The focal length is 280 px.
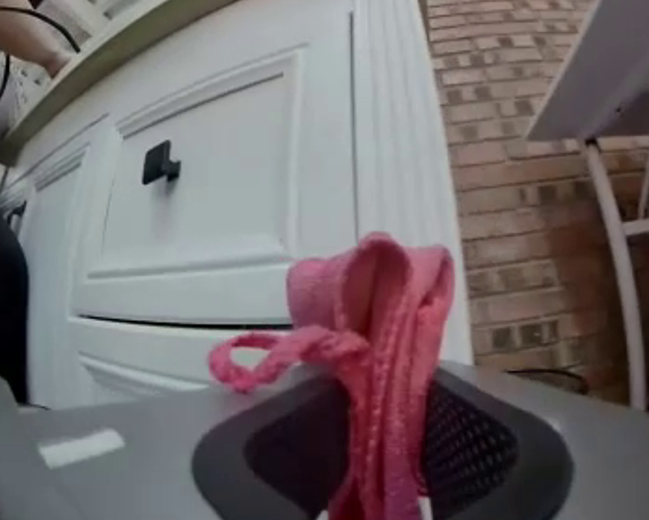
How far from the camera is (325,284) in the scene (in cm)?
9.3

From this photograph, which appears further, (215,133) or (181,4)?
(181,4)

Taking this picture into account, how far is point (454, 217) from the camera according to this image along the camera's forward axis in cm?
12.4

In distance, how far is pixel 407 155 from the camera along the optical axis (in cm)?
13.6

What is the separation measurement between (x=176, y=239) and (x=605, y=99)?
1.997 ft

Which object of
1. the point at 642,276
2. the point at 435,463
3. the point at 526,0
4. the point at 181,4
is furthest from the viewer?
the point at 526,0

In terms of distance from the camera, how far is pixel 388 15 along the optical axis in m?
0.153

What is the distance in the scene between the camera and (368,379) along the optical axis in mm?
86

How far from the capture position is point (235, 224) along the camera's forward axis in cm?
17.8

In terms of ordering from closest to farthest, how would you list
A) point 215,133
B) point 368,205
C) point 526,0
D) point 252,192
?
point 368,205 → point 252,192 → point 215,133 → point 526,0

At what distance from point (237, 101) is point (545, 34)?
37.09 inches

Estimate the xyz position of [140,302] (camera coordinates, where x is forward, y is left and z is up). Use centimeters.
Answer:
(19.7, 13.3, -3.3)

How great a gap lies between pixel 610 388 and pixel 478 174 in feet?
1.875

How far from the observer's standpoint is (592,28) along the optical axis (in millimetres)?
171

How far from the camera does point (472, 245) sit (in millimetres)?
545

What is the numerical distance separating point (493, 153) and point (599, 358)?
0.523 metres

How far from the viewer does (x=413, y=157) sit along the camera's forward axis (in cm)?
13.5

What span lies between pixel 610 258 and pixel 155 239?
763 millimetres

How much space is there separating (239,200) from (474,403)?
0.166 m

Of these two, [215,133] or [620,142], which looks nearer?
[215,133]

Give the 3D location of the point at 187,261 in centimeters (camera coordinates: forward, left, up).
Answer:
(18.2, 8.9, -0.3)

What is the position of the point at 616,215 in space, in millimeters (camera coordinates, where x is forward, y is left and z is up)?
(338, -521, 62)
